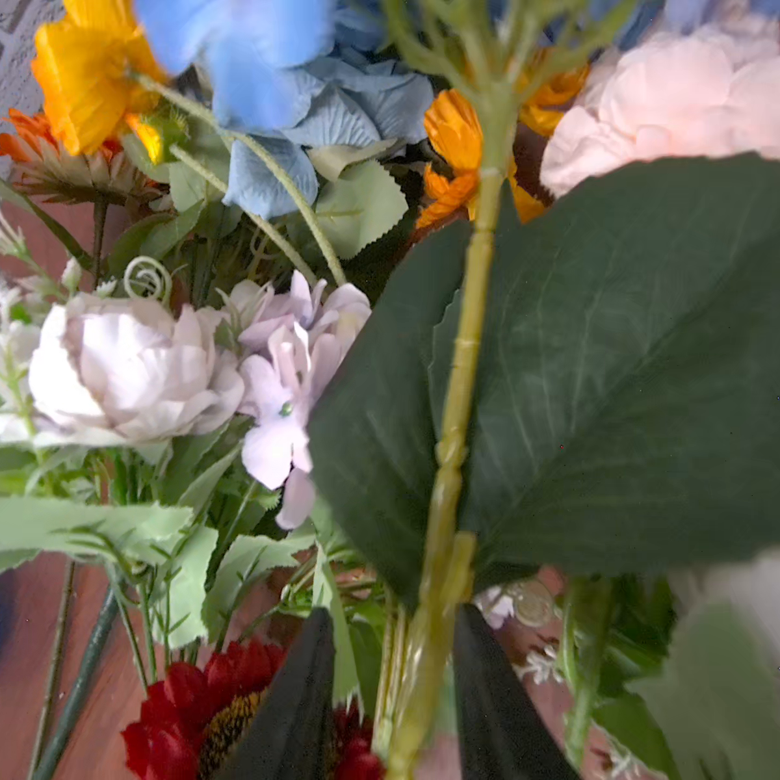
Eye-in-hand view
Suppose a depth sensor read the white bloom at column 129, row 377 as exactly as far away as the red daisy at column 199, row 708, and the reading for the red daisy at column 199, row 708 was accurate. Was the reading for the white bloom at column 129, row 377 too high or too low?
too high
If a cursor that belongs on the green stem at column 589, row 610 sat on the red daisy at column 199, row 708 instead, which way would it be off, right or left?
left
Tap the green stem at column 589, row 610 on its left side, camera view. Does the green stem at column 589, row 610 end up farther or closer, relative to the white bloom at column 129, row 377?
farther
